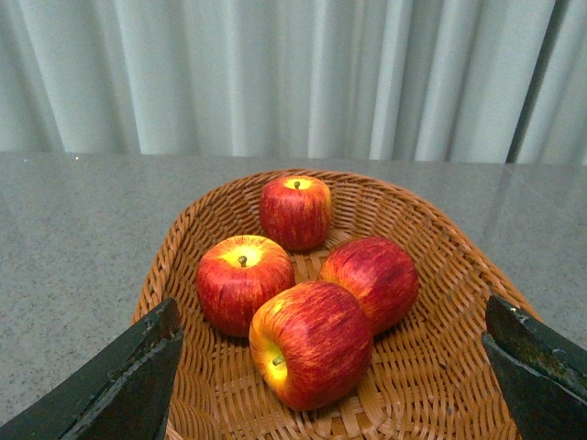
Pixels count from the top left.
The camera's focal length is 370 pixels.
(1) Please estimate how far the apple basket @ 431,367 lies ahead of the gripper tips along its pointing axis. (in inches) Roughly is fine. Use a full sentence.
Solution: Ignoring sideways offset, the apple basket @ 431,367 is ahead of the fingertips along the gripper's pointing direction by 4 inches.
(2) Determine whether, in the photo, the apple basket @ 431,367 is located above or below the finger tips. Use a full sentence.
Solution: In the photo, the apple basket @ 431,367 is below the finger tips.
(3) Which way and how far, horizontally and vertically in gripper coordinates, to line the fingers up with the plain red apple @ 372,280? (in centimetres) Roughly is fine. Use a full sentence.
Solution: The sideways and vertical offset from the gripper's axis to the plain red apple @ 372,280 is 4 centimetres to the right and 8 centimetres down.
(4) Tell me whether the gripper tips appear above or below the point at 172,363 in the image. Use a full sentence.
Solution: The gripper tips appear above the point at 172,363 in the image.
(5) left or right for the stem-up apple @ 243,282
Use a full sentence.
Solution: Relative to the end effector, the stem-up apple @ 243,282 falls on the left.
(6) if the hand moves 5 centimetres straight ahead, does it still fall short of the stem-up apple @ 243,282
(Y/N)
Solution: Y.
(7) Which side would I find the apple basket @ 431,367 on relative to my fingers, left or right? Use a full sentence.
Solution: The apple basket @ 431,367 lies to the gripper's right.
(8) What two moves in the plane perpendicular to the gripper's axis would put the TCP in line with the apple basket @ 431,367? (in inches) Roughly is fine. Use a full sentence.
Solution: The alignment correction needed for the apple basket @ 431,367 in the end effector's frame is 3 inches to the right and 5 inches down.
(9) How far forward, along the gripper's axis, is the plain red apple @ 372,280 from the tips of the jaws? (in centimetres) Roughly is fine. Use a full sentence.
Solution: Along the tool axis, the plain red apple @ 372,280 sits beyond the tool tip by 11 centimetres.
